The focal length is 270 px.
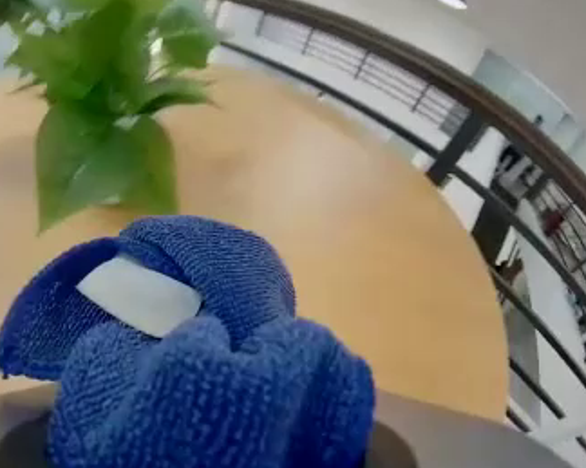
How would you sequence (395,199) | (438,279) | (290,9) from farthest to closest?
(290,9), (395,199), (438,279)

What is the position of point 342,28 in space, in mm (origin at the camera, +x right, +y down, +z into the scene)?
(189, -631, 761)

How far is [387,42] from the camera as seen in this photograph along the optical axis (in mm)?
735

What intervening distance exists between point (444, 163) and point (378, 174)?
1.306ft

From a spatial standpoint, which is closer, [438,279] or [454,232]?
[438,279]

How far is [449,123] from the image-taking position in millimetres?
5413

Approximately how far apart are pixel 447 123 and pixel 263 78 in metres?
5.995

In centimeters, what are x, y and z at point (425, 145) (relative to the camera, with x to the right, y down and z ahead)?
(43.7, -27.7, 87.4)

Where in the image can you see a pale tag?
(140, 299)

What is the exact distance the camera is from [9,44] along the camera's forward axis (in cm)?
85.0

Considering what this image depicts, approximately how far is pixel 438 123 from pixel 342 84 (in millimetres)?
2264

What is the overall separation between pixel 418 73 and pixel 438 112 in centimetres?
574.2

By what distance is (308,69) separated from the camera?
20.391 ft

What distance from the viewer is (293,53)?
6.122m

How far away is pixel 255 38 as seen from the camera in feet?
20.112

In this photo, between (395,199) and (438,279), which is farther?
(395,199)

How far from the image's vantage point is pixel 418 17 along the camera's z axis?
15.069 ft

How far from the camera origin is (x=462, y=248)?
0.481 meters
